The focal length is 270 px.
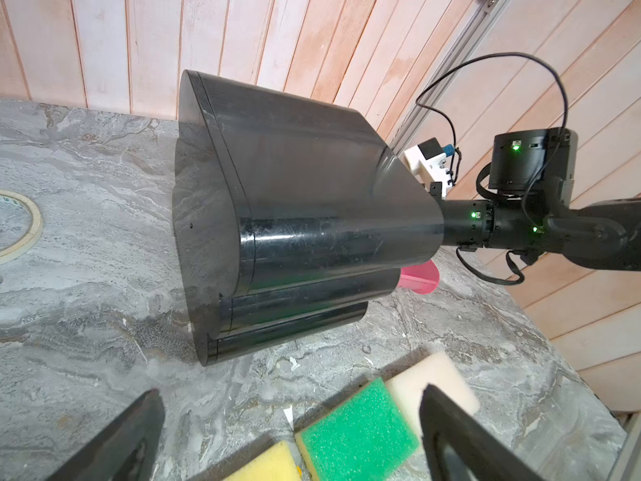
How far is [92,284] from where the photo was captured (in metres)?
0.25

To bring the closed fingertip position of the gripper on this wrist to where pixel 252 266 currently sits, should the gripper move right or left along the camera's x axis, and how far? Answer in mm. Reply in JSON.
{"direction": "left", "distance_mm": 27}

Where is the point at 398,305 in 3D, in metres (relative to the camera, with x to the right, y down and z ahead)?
(0.116, 0.093, 0.426)

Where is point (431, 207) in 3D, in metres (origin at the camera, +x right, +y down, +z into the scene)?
(0.091, -0.026, 0.238)

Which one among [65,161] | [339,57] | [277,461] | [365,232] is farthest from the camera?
[339,57]

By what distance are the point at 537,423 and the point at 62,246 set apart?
63.6 cm

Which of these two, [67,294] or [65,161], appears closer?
[67,294]

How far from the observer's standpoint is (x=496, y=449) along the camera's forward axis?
6.9 centimetres

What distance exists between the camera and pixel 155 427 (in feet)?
0.27

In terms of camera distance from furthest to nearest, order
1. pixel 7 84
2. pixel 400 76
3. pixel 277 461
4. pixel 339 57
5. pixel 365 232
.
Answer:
1. pixel 400 76
2. pixel 339 57
3. pixel 7 84
4. pixel 277 461
5. pixel 365 232

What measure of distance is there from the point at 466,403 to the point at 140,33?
65.5 cm

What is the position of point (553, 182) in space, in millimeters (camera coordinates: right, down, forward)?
(233, -55, 304)

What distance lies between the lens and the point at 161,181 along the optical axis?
363mm

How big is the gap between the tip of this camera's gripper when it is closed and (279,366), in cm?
20.8

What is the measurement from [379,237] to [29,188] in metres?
0.39

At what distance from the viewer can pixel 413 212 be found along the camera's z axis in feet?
0.73

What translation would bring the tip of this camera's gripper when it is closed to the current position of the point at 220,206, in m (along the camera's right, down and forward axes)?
(-0.052, -0.072, 0.067)

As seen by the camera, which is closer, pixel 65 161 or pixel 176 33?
pixel 65 161

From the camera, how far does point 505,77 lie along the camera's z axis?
65.0cm

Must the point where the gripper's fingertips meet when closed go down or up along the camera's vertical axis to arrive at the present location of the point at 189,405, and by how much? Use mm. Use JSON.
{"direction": "down", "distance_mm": 86}

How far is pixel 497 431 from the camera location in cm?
36.7

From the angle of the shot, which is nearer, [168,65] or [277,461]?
[277,461]

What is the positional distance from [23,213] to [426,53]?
810 mm

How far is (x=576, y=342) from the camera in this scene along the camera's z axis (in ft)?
1.95

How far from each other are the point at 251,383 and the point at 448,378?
0.791ft

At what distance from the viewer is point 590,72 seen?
1.833ft

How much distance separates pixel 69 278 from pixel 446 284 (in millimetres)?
550
